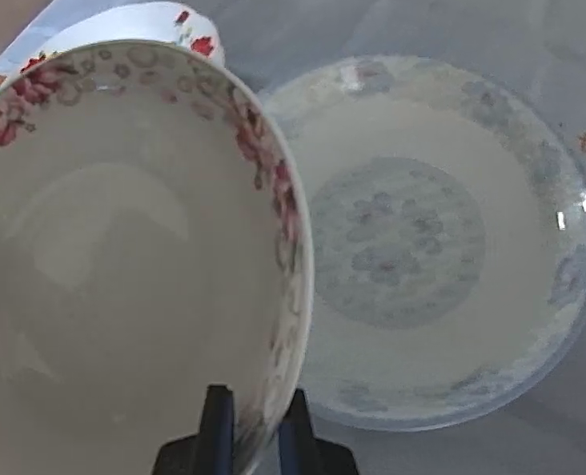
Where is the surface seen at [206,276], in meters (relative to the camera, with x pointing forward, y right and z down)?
(0.148, -0.026, 0.012)

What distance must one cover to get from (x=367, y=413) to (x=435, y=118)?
0.15 metres

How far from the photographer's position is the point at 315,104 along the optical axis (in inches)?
9.45

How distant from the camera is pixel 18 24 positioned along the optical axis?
197.6 cm

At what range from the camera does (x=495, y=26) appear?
0.896ft

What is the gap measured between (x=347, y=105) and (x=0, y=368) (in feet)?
0.65

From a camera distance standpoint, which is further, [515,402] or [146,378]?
[515,402]

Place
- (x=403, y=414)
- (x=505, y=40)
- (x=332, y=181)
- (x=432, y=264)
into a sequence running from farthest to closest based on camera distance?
(x=505, y=40), (x=332, y=181), (x=432, y=264), (x=403, y=414)

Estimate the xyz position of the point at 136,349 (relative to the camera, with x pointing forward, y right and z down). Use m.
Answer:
(0.150, -0.050, 0.036)

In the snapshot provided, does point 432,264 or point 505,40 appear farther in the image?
point 505,40

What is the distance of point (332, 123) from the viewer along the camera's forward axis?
24.2cm

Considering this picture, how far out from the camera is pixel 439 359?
0.608ft

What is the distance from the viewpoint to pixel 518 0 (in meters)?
0.28

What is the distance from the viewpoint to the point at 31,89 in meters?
0.16

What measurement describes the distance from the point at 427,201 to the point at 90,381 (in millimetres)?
161

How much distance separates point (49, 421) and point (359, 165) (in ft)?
0.58

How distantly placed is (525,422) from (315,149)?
15.9 centimetres

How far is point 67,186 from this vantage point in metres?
0.17

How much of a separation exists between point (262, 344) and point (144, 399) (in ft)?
0.15

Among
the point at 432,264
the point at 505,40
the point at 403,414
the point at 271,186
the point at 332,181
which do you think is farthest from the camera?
the point at 505,40

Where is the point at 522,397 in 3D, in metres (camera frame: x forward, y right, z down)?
(0.178, 0.096, 0.063)

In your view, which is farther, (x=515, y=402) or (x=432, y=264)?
(x=432, y=264)

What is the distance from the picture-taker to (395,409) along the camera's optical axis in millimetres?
162
